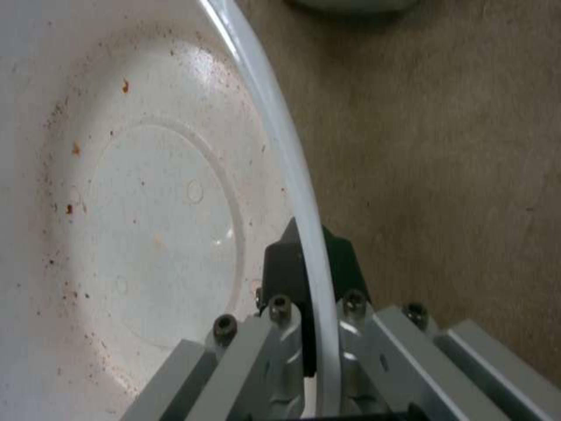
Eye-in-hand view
Give me the depth of the spot at [326, 120]. 67.5 centimeters
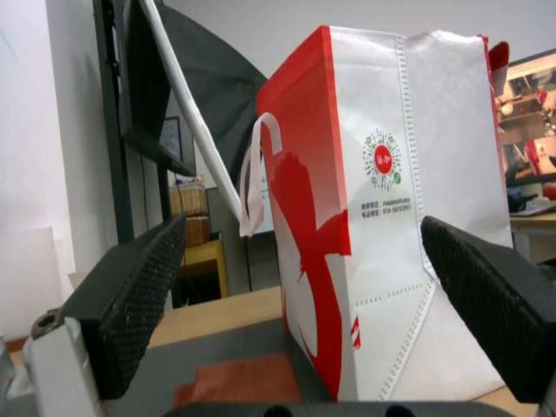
Give me the depth of the spot at [348, 344]. 27.6 centimeters
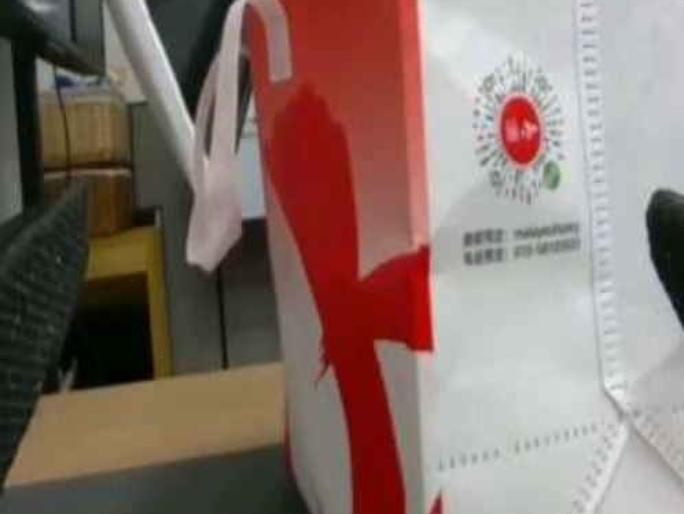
Give me the depth of the spot at [8, 133]. 127.6 centimeters
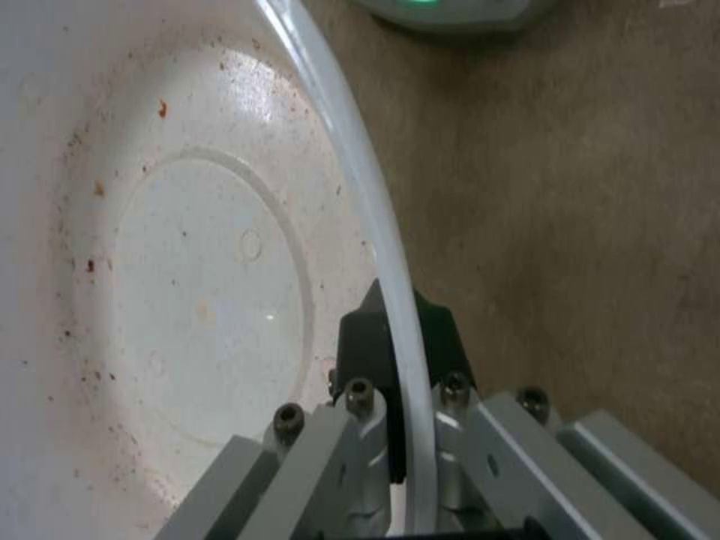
Give me the depth of the spot at [316, 186]. 15.5 centimeters
